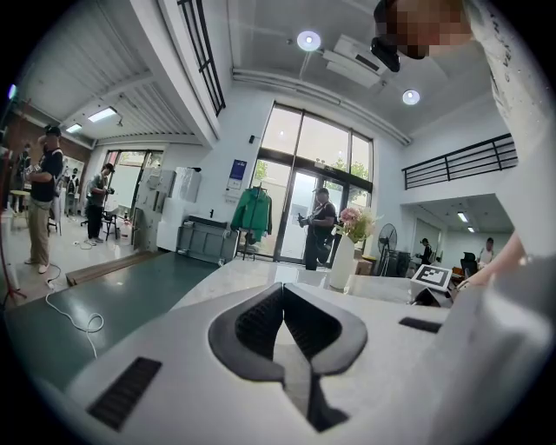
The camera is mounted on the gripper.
Hey, which is nearer the camera, point (232,288) or point (372,268)?
Answer:
Point (232,288).
distance from camera to point (268,119) in feet?
Answer:
Around 9.5 feet.
Find the depth of point (293,183). Measure in feet.
Answer:
Around 10.3 feet.
What's the distance to point (388,202) from the camera position in feet?
Answer:
Around 10.6 feet.
Point (359,278) further away than point (288,246)? (yes/no)
Answer:
No.
